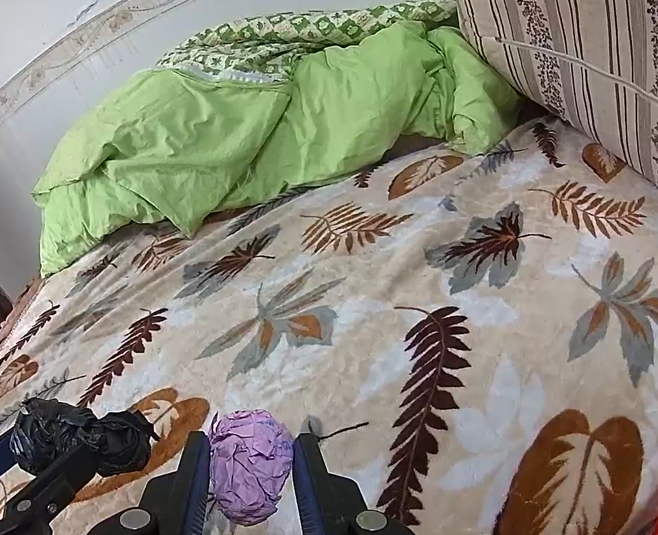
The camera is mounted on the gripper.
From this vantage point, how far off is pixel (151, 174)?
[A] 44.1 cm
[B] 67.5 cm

B

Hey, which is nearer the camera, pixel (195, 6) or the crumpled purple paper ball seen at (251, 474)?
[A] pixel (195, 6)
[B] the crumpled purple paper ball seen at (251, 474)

B

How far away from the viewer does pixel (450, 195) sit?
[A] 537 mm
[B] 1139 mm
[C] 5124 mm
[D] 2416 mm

A

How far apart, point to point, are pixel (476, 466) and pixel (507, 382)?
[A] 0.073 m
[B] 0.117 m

A

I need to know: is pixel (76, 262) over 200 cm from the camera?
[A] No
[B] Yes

A

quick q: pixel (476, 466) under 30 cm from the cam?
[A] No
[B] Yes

B

